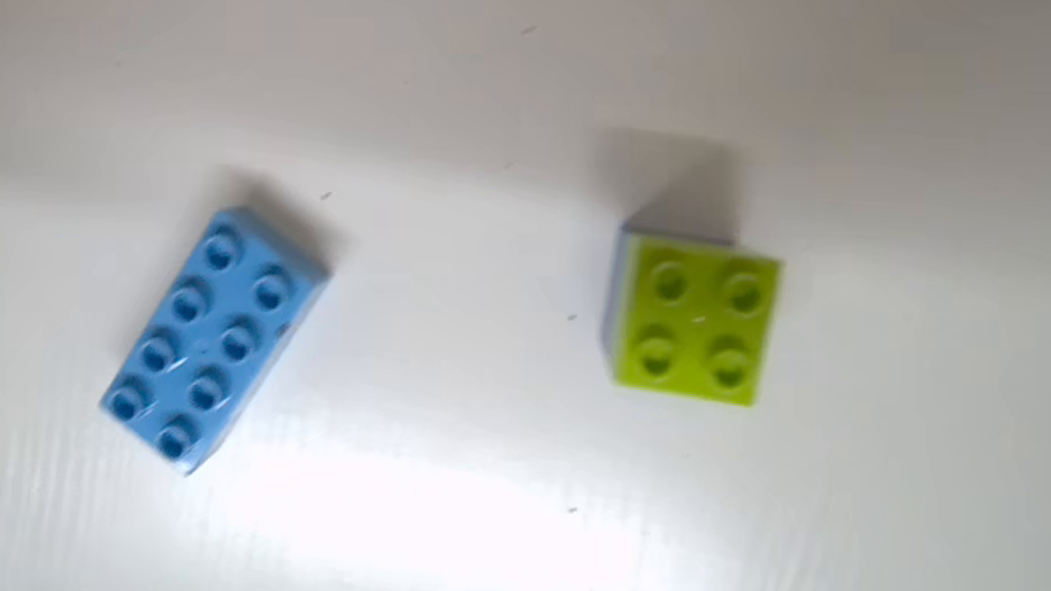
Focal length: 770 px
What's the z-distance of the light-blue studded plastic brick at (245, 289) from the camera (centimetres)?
20.6 cm, roughly.
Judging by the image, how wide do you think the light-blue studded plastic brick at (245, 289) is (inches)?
roughly 1.3 in
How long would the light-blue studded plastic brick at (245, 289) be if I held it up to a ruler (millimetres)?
It comes to about 67 mm.
